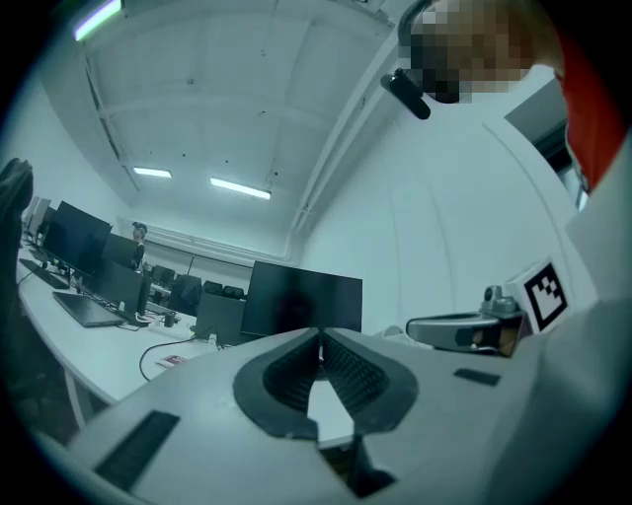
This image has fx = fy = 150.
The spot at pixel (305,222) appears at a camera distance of 11 feet.
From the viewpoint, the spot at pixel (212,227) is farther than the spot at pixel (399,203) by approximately 8 feet.
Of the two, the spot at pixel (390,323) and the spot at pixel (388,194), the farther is the spot at pixel (388,194).
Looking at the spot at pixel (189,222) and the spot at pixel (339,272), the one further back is the spot at pixel (189,222).
